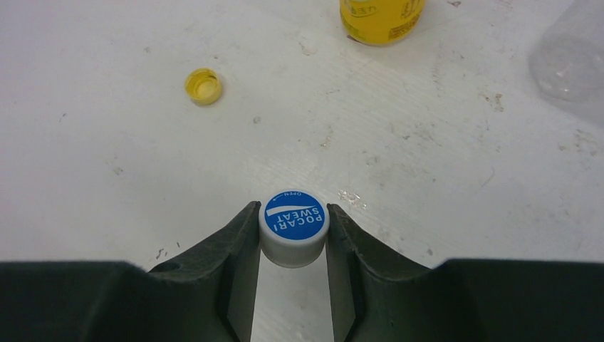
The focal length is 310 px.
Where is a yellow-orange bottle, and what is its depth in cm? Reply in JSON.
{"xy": [378, 21], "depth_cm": 23.4}
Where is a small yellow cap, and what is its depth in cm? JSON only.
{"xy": [202, 83], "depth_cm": 27.3}
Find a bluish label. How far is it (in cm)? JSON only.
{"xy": [294, 213], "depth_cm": 12.5}
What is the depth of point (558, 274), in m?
0.03
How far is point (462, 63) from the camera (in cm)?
24.9
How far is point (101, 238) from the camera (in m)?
0.25
